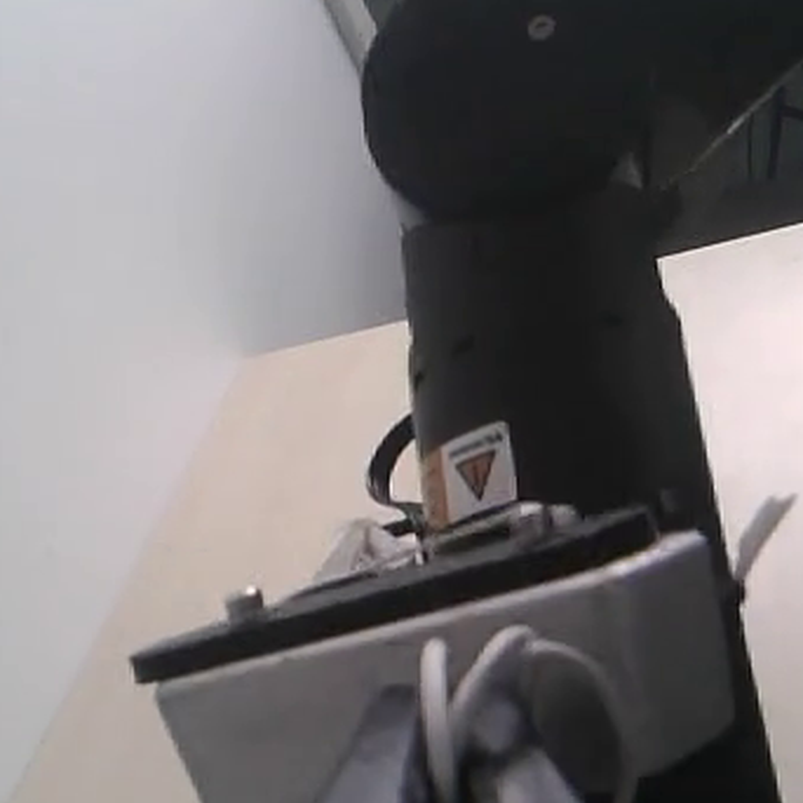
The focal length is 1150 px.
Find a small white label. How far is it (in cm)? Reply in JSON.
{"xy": [473, 468], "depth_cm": 23.4}
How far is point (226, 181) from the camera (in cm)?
119.5
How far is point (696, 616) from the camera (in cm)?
18.2
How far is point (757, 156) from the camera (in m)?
2.553
